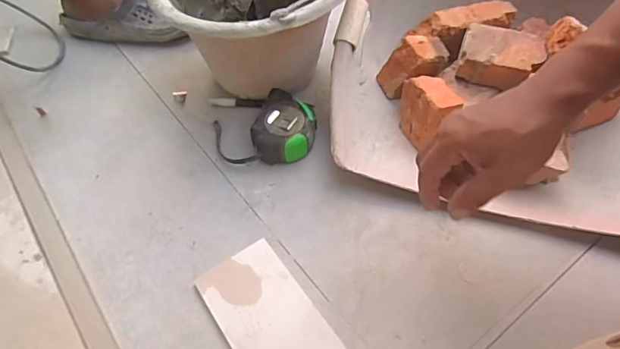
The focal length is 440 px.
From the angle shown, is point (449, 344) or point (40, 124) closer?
point (449, 344)

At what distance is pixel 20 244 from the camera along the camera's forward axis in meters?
0.401

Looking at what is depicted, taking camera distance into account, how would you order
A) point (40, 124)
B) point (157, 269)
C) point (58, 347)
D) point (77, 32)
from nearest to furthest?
point (58, 347) < point (157, 269) < point (40, 124) < point (77, 32)

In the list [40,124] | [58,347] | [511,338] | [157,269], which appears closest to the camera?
[58,347]

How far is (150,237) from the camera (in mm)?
511

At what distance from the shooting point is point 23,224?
41.6 cm

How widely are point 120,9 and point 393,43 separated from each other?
0.436 m

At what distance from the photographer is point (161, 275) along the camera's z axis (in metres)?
0.485

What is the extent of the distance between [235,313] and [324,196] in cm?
17.6

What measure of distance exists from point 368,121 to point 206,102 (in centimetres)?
23.6

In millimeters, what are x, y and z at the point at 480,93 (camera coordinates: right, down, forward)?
(223, -106, 582)

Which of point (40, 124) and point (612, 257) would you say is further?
point (40, 124)

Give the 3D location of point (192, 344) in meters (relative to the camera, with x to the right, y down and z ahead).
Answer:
(-0.116, 0.168, 0.439)

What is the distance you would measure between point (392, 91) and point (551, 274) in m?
0.296

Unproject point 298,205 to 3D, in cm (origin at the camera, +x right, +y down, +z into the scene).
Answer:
(-1.4, 3.7, 54.2)

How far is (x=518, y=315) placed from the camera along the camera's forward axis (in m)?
0.450

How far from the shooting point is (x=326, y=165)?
1.872 ft

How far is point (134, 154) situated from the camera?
0.591m

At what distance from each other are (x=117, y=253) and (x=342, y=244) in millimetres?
254

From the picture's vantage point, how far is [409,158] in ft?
1.835

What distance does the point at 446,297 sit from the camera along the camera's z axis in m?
0.463

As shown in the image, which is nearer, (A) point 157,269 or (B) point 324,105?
(A) point 157,269

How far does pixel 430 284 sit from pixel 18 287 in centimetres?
38.9
